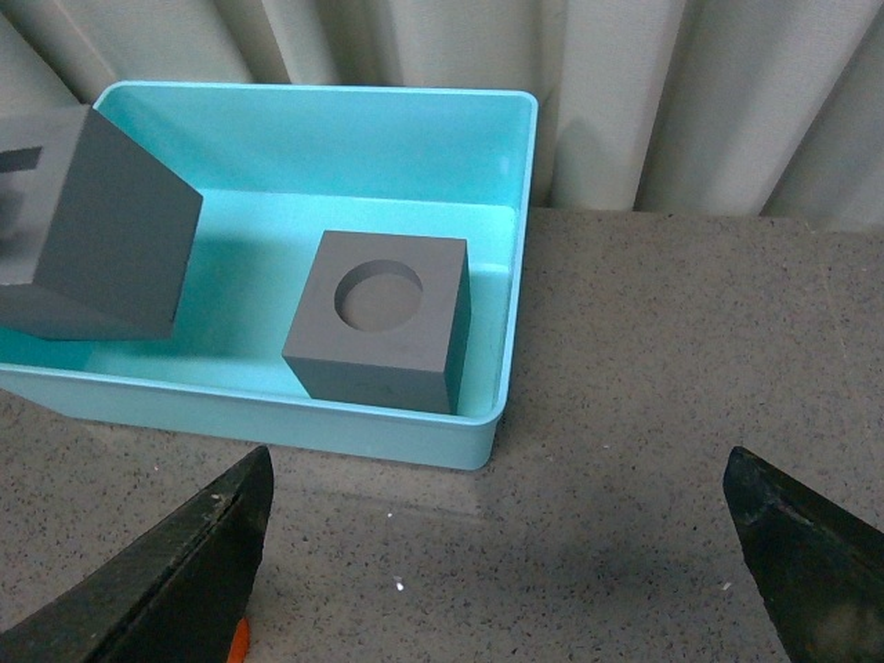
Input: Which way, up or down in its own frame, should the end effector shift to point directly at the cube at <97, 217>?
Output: It's down.
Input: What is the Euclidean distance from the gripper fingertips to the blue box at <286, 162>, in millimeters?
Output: Approximately 400 millimeters.
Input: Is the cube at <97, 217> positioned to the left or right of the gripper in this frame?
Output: Left, no doubt.
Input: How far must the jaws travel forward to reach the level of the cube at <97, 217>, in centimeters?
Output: Estimated 20.8 centimeters.
